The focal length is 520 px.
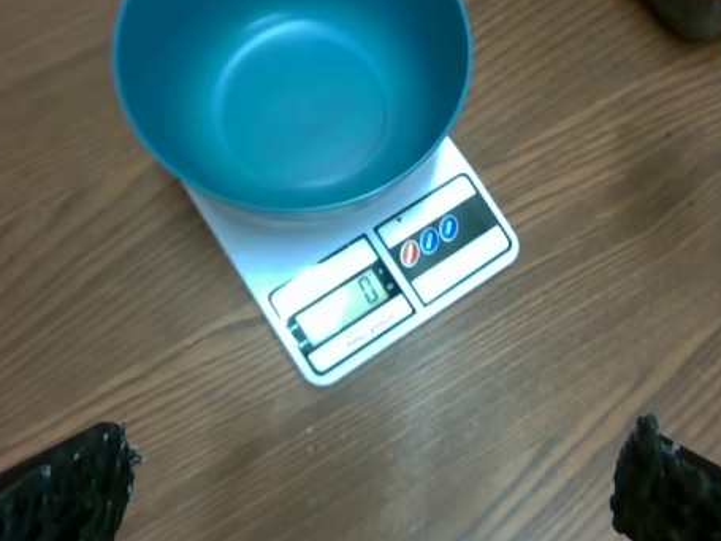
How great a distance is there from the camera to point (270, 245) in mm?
302

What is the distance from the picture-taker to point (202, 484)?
29.4cm

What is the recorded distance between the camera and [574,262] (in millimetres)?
326

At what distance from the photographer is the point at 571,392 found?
308 millimetres

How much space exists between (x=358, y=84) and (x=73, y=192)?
0.193m

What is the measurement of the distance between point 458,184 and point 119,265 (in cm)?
21.4

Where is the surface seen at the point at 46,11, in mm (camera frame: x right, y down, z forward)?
(-217, -179, 363)

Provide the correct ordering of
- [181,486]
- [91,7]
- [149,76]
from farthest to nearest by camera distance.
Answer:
[91,7] > [181,486] > [149,76]

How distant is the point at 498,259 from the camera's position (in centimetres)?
31.0

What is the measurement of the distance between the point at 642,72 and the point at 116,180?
14.51 inches

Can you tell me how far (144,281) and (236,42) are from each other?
0.501ft

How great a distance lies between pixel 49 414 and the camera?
0.302 meters

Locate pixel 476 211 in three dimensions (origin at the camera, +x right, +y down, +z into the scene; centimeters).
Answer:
(7.1, -3.6, 31.2)

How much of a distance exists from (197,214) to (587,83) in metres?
0.282

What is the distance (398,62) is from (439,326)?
0.521ft

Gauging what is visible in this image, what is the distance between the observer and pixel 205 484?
0.965 ft

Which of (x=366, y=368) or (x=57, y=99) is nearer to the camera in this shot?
(x=366, y=368)

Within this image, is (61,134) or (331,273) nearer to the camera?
(331,273)

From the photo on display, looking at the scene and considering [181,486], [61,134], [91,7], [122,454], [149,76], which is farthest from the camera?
[91,7]

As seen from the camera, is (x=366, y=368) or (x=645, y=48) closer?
(x=366, y=368)

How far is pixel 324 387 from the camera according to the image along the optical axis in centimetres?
30.7

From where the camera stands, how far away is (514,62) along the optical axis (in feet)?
1.176

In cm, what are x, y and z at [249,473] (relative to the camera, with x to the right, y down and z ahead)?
(-6.3, 11.6, 29.5)
